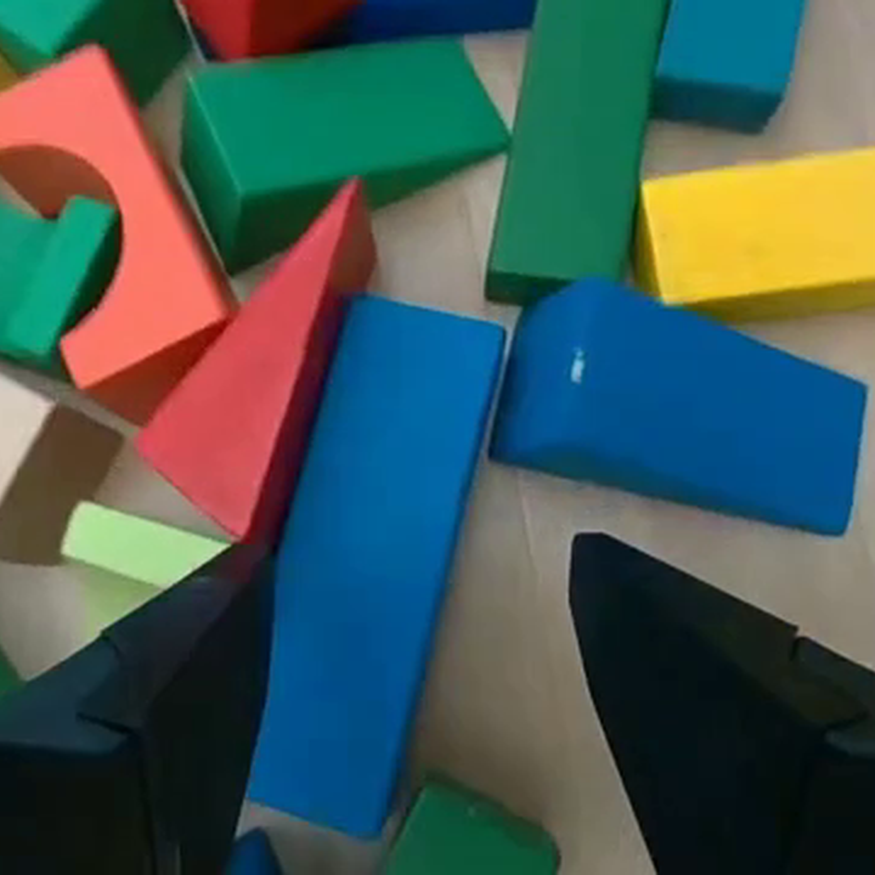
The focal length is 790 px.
<question>If the picture were mirrored horizontally, on which side of the green block near x=377, y=113 would the green bar near x=572, y=178 show up, right or left?</question>
<answer>Left</answer>
<question>Tallying items from right to left across the image, does the green bar near x=572, y=178 get tallied before the green block near x=377, y=113?</question>
<answer>Yes</answer>
